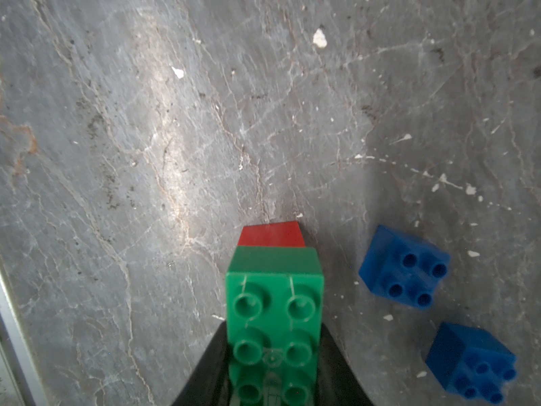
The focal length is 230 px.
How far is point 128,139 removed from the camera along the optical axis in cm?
12.4

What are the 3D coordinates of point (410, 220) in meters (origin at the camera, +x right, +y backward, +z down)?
(0.081, -0.130, 0.010)

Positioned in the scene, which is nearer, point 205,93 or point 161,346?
point 205,93

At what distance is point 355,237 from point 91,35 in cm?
16.9

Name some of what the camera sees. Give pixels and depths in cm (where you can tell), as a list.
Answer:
- long green brick (275,316): 7.0 cm
- red brick (271,234)

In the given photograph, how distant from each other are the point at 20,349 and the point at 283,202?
19.7 centimetres

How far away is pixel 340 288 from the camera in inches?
5.52

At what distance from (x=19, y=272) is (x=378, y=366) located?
0.235 metres

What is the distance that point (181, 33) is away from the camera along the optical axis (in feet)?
0.371

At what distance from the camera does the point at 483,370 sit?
125mm

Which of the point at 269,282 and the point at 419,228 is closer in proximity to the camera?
the point at 269,282

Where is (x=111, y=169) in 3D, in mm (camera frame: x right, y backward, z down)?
(-88, -127, -17)

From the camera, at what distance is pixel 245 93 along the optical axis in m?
0.118

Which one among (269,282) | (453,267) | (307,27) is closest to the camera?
(269,282)

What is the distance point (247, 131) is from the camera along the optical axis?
122 mm

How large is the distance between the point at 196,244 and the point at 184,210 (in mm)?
20

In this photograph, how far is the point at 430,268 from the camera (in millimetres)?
111

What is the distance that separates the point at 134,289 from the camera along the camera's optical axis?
142mm
